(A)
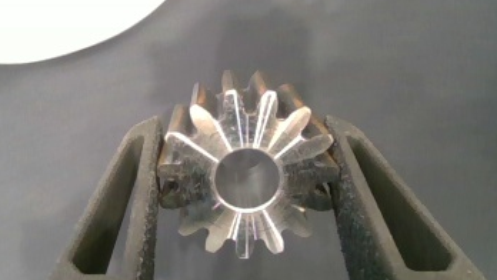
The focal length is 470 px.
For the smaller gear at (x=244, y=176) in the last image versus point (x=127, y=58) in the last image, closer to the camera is the smaller gear at (x=244, y=176) in the last image.
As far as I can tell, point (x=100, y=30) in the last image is 16.4 cm from the camera.
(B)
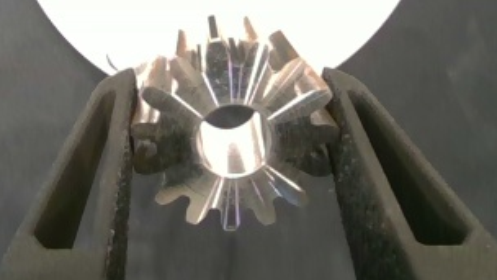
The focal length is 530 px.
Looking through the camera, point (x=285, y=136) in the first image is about 10.2 cm away.
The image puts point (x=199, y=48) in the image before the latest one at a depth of 17.3 cm.
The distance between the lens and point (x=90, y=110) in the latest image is 10.1 cm.
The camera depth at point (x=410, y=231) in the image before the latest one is 9.2 cm.
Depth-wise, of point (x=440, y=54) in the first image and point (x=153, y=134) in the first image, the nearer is point (x=153, y=134) in the first image.
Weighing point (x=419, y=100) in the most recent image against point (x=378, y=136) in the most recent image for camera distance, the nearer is point (x=378, y=136) in the most recent image.
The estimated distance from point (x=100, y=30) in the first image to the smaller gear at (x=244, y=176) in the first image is 9.3 cm.
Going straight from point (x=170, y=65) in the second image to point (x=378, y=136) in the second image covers 4.2 cm.
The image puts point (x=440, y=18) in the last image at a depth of 18.5 cm.
